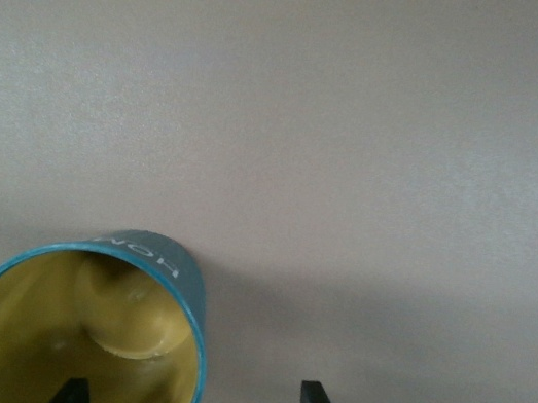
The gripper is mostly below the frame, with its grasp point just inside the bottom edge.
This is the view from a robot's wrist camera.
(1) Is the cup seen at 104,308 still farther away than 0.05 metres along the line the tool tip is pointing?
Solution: Yes
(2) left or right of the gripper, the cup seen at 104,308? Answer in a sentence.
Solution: Measured against the claw, the cup seen at 104,308 lies left.
